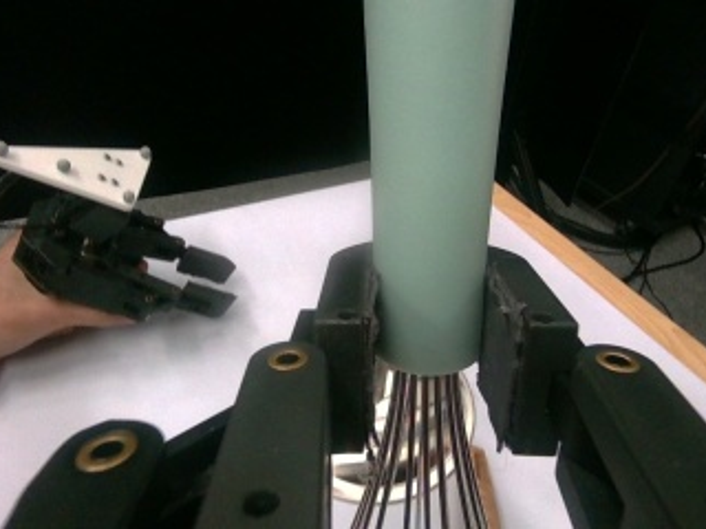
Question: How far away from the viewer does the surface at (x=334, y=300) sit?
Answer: It's about 3.2 inches away.

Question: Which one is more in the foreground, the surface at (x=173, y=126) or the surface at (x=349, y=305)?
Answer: It's the surface at (x=349, y=305).

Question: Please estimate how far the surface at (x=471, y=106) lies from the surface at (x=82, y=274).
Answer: The distance is about 11.6 inches.

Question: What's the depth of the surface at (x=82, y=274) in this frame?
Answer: 11.9 inches or so.

